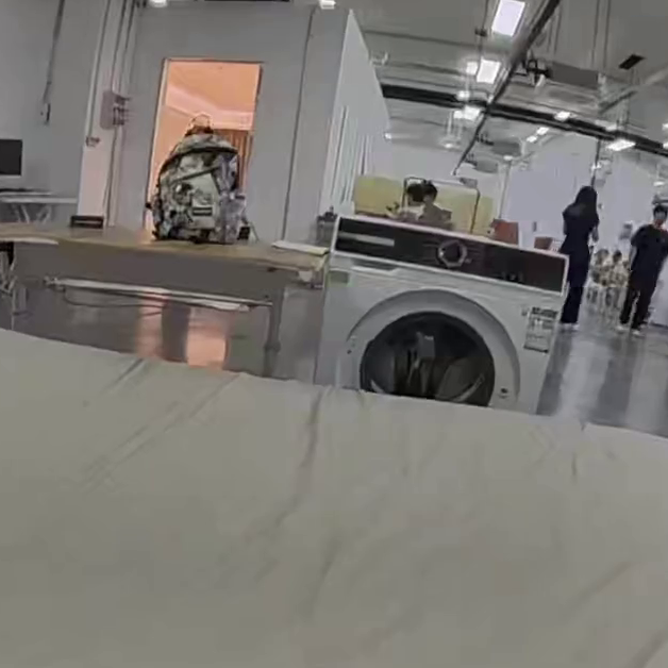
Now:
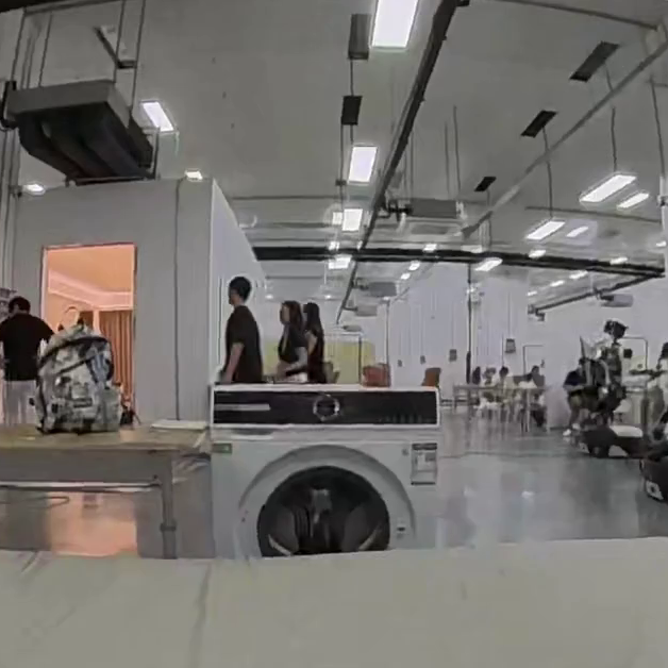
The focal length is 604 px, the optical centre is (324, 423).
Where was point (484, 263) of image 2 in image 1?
[616, 142]
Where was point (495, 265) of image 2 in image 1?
[626, 147]
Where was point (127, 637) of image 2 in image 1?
[234, 453]
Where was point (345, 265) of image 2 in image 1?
[472, 117]
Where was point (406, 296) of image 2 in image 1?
[530, 159]
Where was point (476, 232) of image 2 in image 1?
[613, 109]
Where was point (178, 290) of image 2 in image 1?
[299, 117]
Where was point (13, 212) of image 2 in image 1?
[136, 21]
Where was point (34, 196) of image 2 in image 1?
[160, 7]
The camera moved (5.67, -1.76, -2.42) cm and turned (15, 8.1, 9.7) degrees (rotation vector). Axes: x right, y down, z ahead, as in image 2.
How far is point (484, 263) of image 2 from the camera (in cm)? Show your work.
In image 1: (616, 142)
Lens distortion: too large to triangulate
Estimated depth ≈ 718.1 cm
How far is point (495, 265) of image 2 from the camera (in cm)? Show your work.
In image 1: (626, 147)
Lens distortion: too large to triangulate
Estimated depth ≈ 719.3 cm
